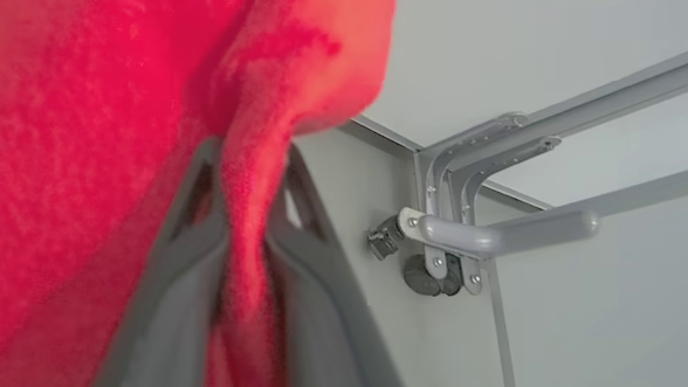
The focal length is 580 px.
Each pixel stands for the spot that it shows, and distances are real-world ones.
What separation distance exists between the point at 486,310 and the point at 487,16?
0.45 m

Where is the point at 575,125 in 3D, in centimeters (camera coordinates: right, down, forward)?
(31.7, -9.8, 84.4)

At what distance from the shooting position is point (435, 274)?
855 mm

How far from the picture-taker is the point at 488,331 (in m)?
0.92

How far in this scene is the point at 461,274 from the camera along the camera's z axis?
905 mm

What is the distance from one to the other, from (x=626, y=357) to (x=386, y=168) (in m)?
0.39

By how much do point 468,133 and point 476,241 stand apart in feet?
0.56

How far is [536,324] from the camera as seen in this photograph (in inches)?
33.68

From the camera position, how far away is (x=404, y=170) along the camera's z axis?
93.7 centimetres

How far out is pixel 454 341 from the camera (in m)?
0.86

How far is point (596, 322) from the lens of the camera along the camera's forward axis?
0.81 m

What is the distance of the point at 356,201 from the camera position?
851 millimetres

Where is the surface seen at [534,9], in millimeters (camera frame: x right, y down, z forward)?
(226, -221, 702)

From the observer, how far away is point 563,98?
89.2cm

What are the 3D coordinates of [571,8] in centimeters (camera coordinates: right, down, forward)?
(27.0, -22.2, 70.5)
